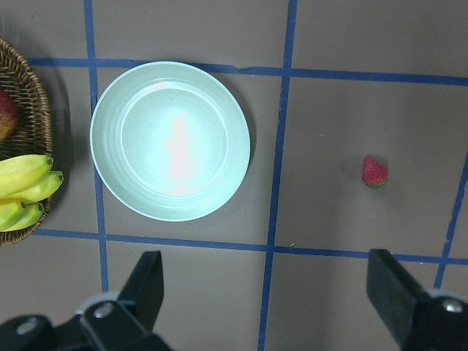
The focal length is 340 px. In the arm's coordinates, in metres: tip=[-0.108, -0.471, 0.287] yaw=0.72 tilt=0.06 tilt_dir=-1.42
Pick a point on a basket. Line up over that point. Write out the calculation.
Basket: at (31, 138)
Where the gripper would land: (261, 147)
Error right in the picture ≈ -0.294 m
Error up in the picture ≈ 0.015 m
Picture right, in the arm's axes = (cos(yaw), sin(yaw)) = (cos(0.72), sin(0.72)) = (0.752, 0.659)
Picture up, in the arm's axes = (-sin(yaw), cos(yaw)) = (-0.659, 0.752)
Move = error right × picture right + error up × picture up = -0.294 × (0.752, 0.659) + 0.015 × (-0.659, 0.752) = (-0.231, -0.182) m
Target = tip + move = (-0.108, -0.471) + (-0.231, -0.182) = (-0.339, -0.653) m
Distance to move = √((-0.231)² + (-0.182)²) = 0.294 m
Lined up before the move (within 0.02 m)? 0.294 ≥ 0.02, so no
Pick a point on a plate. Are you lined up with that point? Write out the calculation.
Plate: at (170, 139)
Where the gripper would land: (261, 147)
Error right in the picture ≈ -0.114 m
Error up in the picture ≈ 0.012 m
Picture right, in the arm's axes = (cos(yaw), sin(yaw)) = (cos(0.72), sin(0.72)) = (0.752, 0.659)
Picture up, in the arm's axes = (-sin(yaw), cos(yaw)) = (-0.659, 0.752)
Move = error right × picture right + error up × picture up = -0.114 × (0.752, 0.659) + 0.012 × (-0.659, 0.752) = (-0.094, -0.066) m
Target = tip + move = (-0.108, -0.471) + (-0.094, -0.066) = (-0.202, -0.537) m
Distance to move = √((-0.094)² + (-0.066)²) = 0.115 m
Lined up (within 0.02 m)? 0.115 ≥ 0.02, so no
